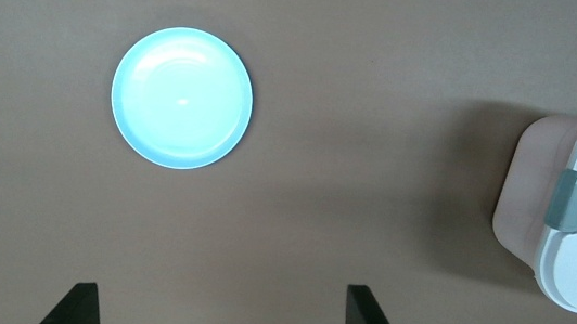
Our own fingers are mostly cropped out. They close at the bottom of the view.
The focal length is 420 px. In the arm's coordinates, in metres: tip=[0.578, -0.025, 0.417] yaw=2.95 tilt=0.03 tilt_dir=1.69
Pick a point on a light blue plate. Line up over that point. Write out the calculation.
Light blue plate: at (181, 96)
Spot straight below the gripper: (238, 158)
Offset right in the picture ~ -0.075 m
Offset up in the picture ~ 0.086 m
Picture right, in the arm's axes = (cos(yaw), sin(yaw)) = (cos(2.95), sin(2.95)) = (-0.982, 0.190)
Picture up, in the arm's axes = (-sin(yaw), cos(yaw)) = (-0.190, -0.982)
Move = offset right * picture right + offset up * picture up = -0.075 * (-0.982, 0.190) + 0.086 * (-0.190, -0.982) = (0.057, -0.099) m
Target = tip + move = (0.578, -0.025) + (0.057, -0.099) = (0.635, -0.124) m
Length of the move = sqrt(0.057**2 + (-0.099)**2) = 0.114 m
Lined up already (within 0.02 m)? 0.114 >= 0.02, so no
